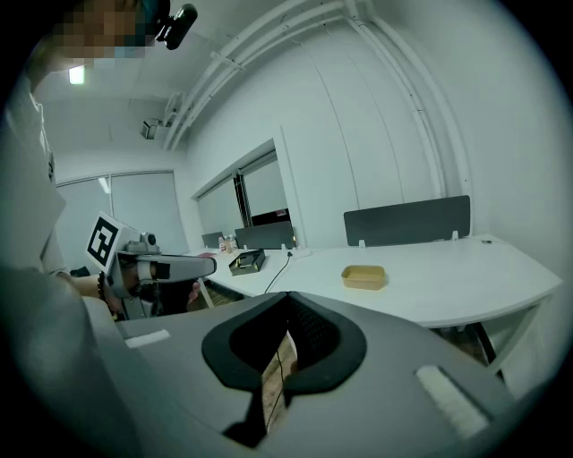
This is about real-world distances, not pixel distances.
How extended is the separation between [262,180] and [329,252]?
1.084 m

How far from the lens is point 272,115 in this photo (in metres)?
1.055

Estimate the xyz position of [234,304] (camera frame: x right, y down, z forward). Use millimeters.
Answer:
(-37, 53, 81)

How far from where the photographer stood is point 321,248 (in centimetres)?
108.9

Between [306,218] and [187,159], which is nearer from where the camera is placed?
[306,218]

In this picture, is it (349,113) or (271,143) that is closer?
(349,113)

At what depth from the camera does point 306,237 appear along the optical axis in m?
1.143

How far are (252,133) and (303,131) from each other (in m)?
0.600

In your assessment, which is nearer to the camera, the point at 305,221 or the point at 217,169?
the point at 305,221

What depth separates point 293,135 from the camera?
1007mm

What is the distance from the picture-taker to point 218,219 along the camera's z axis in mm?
2040

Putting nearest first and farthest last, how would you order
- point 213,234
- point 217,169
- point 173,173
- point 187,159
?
point 217,169
point 213,234
point 173,173
point 187,159

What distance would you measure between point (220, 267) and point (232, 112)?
1794 millimetres

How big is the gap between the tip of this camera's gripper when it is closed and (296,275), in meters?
0.627

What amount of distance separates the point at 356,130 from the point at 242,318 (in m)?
1.118

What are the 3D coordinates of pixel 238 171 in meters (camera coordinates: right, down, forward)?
(-0.637, -0.712, 1.607)

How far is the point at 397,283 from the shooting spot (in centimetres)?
41.5

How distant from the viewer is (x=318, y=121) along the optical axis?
2.867 feet

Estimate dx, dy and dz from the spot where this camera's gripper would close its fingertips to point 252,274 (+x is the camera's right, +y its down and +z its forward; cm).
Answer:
(-22.1, 24.8, 70.5)

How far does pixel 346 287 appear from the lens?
496 mm

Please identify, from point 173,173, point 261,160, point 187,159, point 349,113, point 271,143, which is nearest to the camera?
point 349,113

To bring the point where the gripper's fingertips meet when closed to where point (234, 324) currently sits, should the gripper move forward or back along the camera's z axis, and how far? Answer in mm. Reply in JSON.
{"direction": "back", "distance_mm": 48}

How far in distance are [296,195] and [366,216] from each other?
57.0cm

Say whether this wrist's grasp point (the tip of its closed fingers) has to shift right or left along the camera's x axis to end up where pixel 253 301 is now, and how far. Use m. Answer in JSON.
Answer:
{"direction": "left", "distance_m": 0.019}

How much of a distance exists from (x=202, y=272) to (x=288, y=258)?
814 millimetres

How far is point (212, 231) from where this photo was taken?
2.229 meters

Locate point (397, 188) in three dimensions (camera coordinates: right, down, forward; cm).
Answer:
(70.2, -24.8, 71.7)
